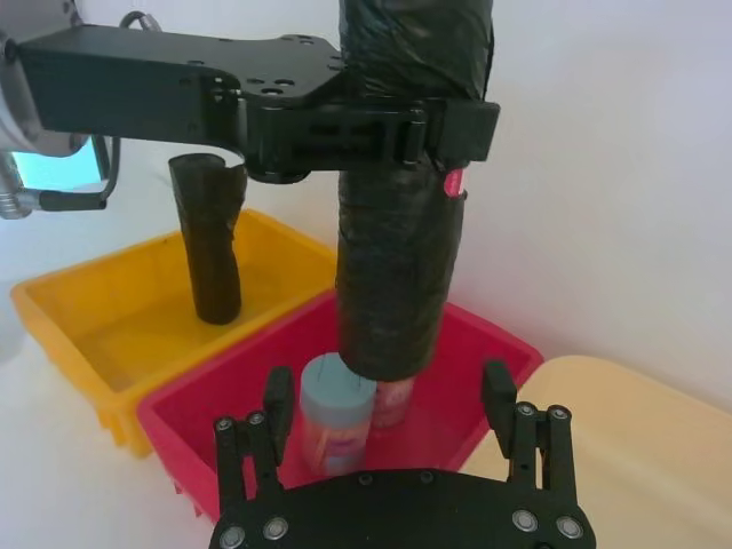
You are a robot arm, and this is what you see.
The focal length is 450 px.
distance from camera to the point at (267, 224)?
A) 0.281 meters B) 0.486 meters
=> B
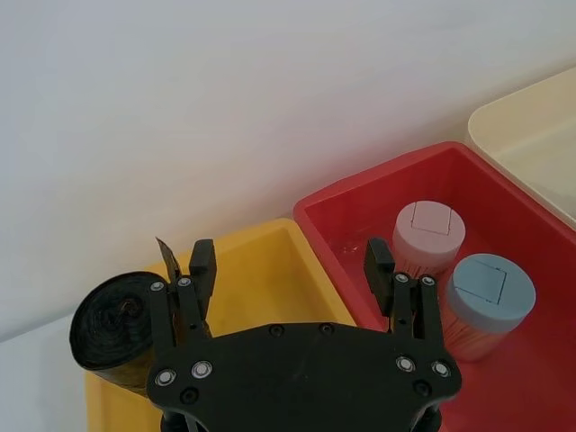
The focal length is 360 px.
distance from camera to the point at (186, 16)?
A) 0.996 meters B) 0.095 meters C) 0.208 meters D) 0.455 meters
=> C
